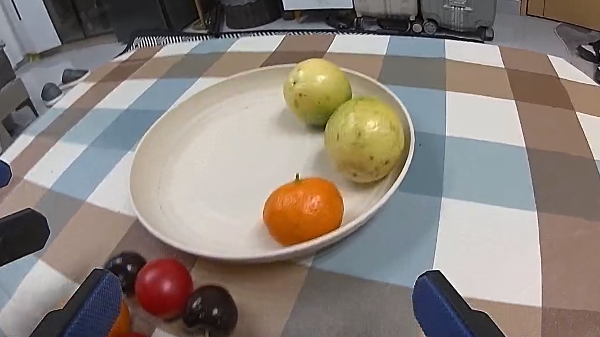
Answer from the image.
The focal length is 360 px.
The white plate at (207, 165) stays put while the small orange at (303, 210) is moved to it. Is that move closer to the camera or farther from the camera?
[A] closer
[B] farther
B
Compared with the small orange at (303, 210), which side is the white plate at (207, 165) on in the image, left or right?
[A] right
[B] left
B
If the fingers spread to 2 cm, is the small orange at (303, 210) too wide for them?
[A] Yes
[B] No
A
